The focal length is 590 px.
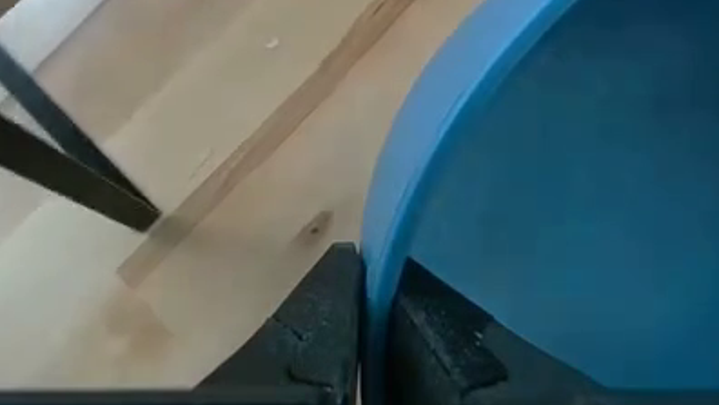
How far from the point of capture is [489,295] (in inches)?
5.13

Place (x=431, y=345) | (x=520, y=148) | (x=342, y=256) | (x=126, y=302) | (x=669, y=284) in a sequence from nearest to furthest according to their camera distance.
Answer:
(x=431, y=345) < (x=342, y=256) < (x=520, y=148) < (x=669, y=284) < (x=126, y=302)

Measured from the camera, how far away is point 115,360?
0.747 ft

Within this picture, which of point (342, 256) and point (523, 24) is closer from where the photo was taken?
point (523, 24)

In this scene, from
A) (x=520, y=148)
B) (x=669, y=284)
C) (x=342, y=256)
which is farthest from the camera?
(x=669, y=284)

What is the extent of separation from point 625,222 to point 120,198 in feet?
0.504

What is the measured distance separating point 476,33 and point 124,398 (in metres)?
0.076

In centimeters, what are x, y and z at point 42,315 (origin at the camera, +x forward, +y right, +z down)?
(23.0, -12.9, 4.6)

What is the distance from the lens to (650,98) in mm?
126

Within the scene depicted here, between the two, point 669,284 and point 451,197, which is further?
point 669,284

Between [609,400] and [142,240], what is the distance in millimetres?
225

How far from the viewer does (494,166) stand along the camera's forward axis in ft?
0.397

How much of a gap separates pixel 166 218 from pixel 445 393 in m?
0.196

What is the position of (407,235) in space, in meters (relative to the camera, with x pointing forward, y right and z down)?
(0.083, 0.006, 0.004)

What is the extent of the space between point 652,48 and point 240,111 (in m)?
0.169

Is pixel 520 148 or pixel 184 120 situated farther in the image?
pixel 184 120

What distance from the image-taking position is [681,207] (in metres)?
0.139

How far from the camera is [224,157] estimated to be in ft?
0.801

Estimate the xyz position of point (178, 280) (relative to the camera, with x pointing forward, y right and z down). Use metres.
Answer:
(0.234, -0.073, 0.031)

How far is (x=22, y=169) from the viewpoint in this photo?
14.2 cm

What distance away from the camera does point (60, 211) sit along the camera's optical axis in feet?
0.784

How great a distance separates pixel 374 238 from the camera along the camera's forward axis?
3.59 inches

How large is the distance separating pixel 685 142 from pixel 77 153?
222 mm
